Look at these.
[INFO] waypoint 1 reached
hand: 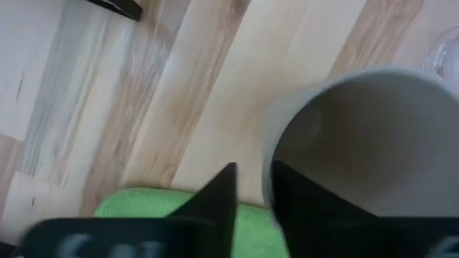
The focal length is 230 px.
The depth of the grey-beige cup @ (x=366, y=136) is fifteen centimetres.
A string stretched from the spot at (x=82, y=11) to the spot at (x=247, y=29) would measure thirteen centimetres.
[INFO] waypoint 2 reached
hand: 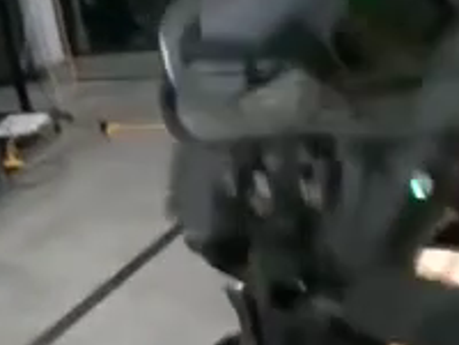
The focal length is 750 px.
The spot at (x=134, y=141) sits four hundred sixteen centimetres from the camera.
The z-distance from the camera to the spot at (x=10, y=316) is two hundred fifty-four centimetres.
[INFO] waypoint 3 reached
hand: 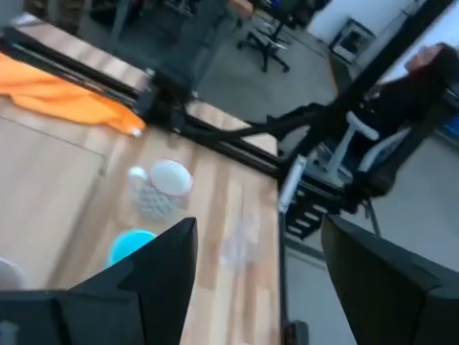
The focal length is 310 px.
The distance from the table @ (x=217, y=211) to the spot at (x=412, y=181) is three hundred twenty-nine centimetres.
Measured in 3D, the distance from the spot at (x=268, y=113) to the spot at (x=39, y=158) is two hundred thirty-one centimetres.
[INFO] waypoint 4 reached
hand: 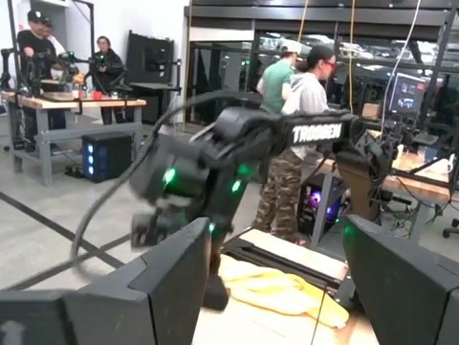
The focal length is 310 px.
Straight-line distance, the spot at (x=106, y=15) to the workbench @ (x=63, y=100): one hundred fifty-six centimetres.
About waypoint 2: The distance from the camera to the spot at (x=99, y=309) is two hundred fifty-three centimetres.
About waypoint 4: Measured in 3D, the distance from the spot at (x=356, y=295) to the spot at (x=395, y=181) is one hundred twenty-eight centimetres.
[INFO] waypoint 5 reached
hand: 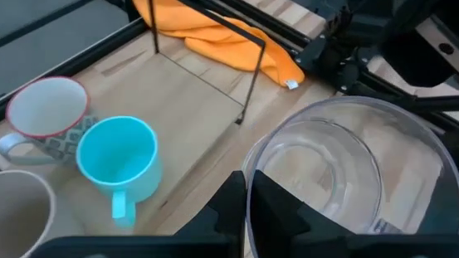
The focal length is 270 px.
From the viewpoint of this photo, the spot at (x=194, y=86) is forty-six centimetres away.
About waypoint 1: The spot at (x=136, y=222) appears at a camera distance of four centimetres.
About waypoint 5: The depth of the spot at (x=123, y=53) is fifty-five centimetres.
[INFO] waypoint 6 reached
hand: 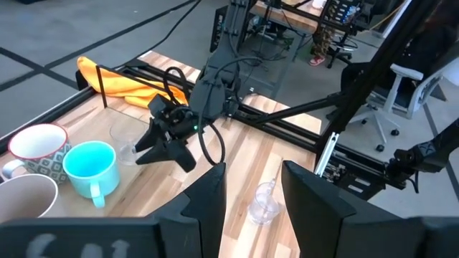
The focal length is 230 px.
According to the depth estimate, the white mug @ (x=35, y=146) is forty-two centimetres from the camera.
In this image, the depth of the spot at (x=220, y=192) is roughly eight centimetres.
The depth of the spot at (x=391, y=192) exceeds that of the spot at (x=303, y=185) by one hundred seventy-three centimetres.
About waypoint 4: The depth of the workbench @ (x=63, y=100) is three hundred five centimetres.
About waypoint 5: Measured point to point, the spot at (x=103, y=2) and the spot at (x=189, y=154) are one hundred ninety-four centimetres apart.
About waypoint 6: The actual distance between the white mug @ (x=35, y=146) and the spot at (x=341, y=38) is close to three hundred thirty-nine centimetres.
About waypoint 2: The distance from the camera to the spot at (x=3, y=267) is two hundred ninety centimetres.
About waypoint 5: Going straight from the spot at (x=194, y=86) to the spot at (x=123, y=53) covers twenty centimetres.
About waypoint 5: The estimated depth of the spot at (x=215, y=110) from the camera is forty-four centimetres.
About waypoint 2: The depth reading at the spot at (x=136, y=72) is five hundred fifty-seven centimetres.
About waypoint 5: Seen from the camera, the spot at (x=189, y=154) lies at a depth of forty centimetres.
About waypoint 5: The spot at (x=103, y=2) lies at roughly one hundred eighty-eight centimetres from the camera.
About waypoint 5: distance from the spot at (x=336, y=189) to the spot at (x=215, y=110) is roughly twenty-nine centimetres
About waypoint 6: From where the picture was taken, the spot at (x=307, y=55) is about three hundred centimetres away.
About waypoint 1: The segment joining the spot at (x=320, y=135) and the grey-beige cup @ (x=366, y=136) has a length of five centimetres.
